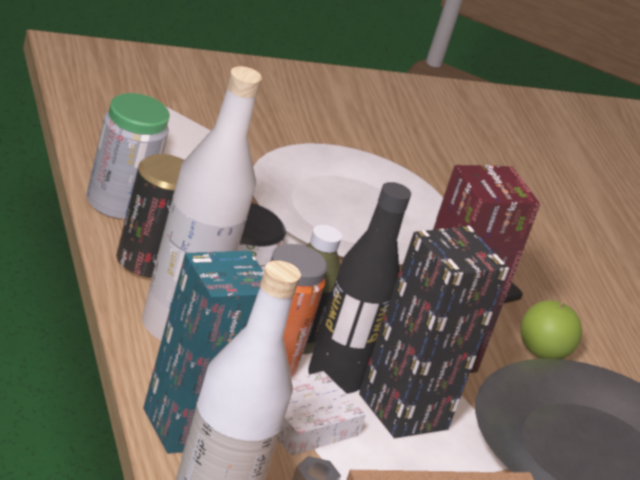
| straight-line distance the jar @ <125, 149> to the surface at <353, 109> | 0.48 metres |
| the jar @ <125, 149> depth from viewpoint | 2.23 metres |
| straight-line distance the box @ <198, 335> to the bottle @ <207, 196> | 0.18 metres |
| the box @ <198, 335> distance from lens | 1.90 metres |
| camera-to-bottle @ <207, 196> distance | 2.02 metres |
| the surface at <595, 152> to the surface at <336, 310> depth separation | 0.63 metres |
